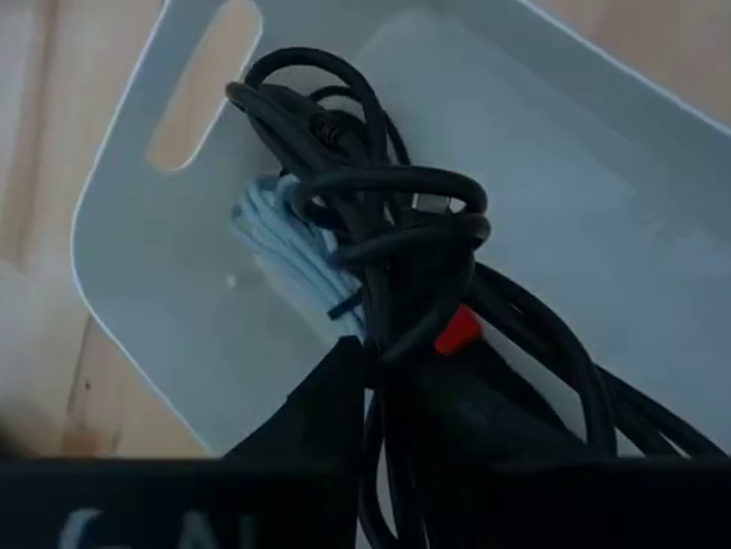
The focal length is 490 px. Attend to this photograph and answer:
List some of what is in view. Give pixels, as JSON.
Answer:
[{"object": "red band", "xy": [456, 330]}, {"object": "short pale grey cable", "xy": [282, 243]}]

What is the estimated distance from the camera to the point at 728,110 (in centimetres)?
14.8

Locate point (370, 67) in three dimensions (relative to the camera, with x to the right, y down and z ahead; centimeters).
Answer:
(0.2, -7.7, 18.6)

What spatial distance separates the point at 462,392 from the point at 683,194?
0.383 feet

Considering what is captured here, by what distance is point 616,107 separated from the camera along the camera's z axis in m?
0.155

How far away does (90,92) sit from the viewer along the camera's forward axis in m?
0.244

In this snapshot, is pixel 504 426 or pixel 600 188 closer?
pixel 504 426

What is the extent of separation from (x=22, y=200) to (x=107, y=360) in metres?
0.107

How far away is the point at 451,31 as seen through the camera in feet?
0.567

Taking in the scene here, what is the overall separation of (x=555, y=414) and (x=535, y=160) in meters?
0.087

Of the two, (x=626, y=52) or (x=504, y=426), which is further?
(x=626, y=52)

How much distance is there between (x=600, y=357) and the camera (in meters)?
0.166

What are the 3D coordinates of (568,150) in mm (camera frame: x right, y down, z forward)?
(66, -40, 163)

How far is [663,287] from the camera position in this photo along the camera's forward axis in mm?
157

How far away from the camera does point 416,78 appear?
0.179 metres

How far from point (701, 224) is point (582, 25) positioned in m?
0.072

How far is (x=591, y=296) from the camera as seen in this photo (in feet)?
0.541

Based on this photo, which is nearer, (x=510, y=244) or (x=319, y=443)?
(x=319, y=443)
